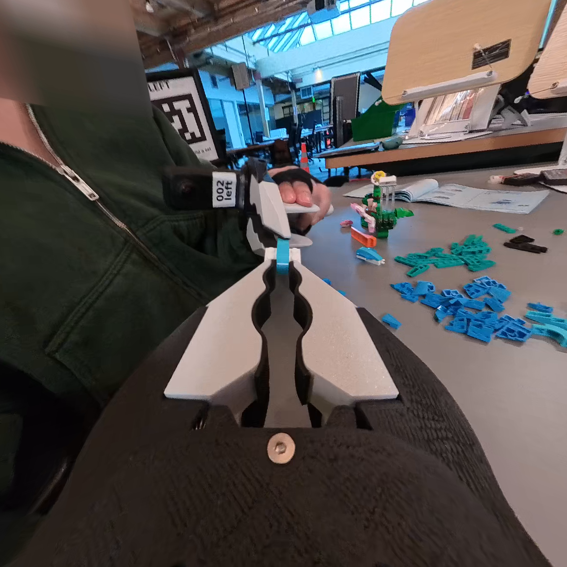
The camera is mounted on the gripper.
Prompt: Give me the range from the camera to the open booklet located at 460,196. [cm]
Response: 49.3 cm.

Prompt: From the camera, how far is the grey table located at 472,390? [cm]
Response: 17.0 cm.

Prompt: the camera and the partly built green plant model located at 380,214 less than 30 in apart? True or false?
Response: True.

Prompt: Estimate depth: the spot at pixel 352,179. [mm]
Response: 812 mm.

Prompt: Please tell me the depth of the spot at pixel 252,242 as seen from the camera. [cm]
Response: 23.8 cm.

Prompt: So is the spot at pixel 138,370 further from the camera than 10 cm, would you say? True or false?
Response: False.

